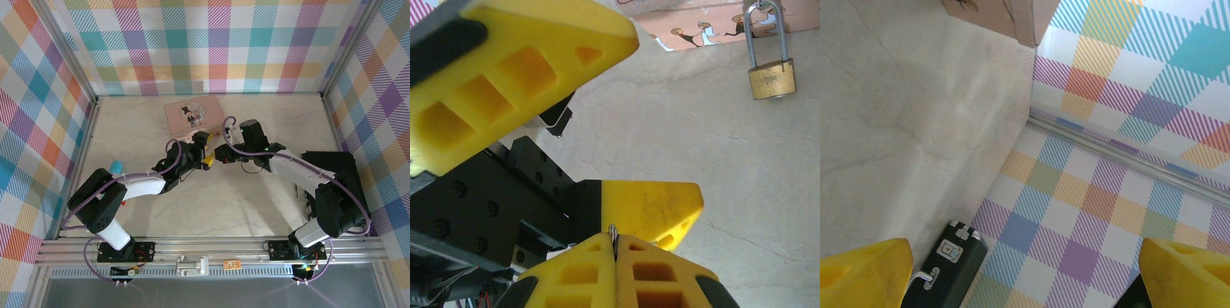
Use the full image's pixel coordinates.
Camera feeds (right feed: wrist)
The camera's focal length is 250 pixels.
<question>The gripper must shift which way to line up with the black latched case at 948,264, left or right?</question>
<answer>Left</answer>
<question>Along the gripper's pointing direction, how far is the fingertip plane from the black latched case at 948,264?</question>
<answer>231 mm</answer>
